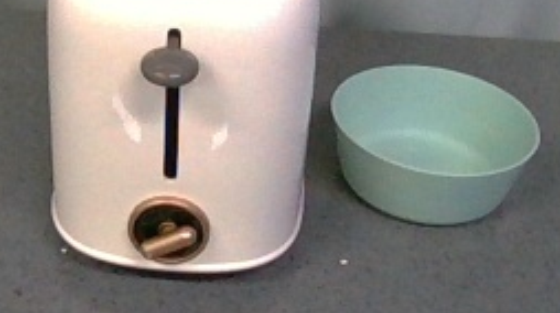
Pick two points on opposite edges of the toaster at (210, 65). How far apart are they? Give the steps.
Real size ≈ 12.0 cm
Edges: (49, 65), (314, 65)
Size in the image = 314 − 49 = 265 px
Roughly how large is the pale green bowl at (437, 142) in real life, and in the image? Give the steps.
Real size ≈ 11.5 cm
Edges: (338, 145), (536, 145)
Size in the image = 536 − 338 = 198 px
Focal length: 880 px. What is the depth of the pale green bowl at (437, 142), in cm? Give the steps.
Distance from the camera = focal length × real size / size in the image = 880 × 11.5 / 198 = 51.1 cm
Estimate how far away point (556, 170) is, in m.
0.555
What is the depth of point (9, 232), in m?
0.485
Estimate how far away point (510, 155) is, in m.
0.515
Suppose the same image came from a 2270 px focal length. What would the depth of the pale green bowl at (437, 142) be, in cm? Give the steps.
Distance from the camera = focal length × real size / size in the image = 2270 × 11.5 / 198 = 131.8 cm
